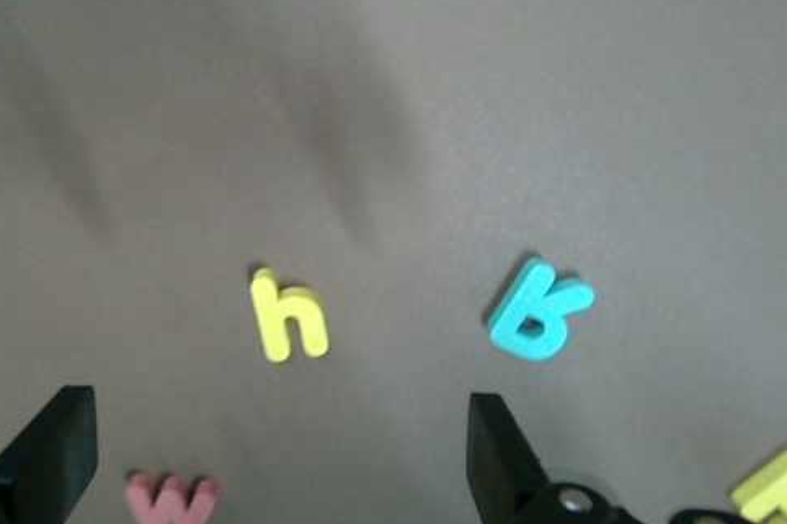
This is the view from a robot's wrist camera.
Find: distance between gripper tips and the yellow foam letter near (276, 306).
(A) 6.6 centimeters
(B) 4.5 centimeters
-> A
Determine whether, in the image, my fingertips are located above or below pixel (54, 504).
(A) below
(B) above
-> B
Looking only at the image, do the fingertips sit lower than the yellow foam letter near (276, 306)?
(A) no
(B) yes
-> B
